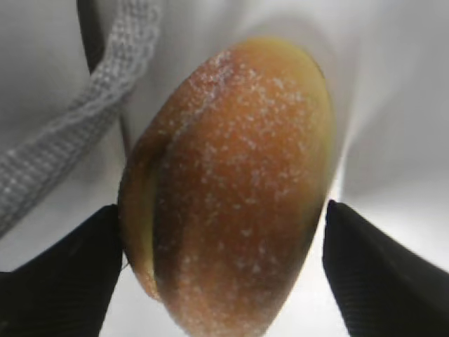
- camera-to-bread located at x=223, y=189 distance: 95 millimetres
